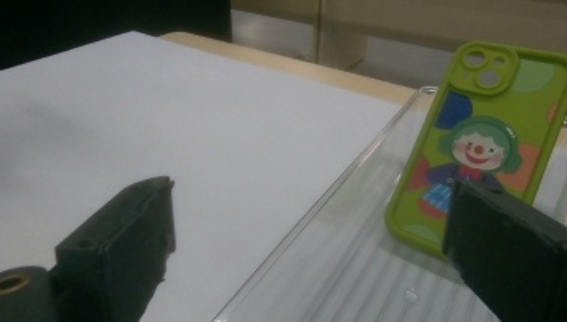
The spot at pixel (x=116, y=236) lies at roughly 2.6 in from the camera.
Checking the spot at pixel (x=119, y=309) against the spot at pixel (x=247, y=26), the farther from the camera turns out to be the spot at pixel (x=247, y=26).
Depth comparison of the spot at pixel (x=428, y=138) and the spot at pixel (x=285, y=165): the farther is the spot at pixel (x=285, y=165).
